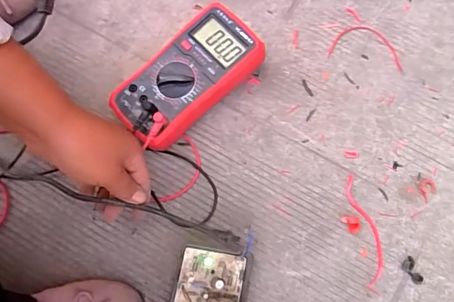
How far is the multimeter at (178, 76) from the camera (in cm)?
49.0
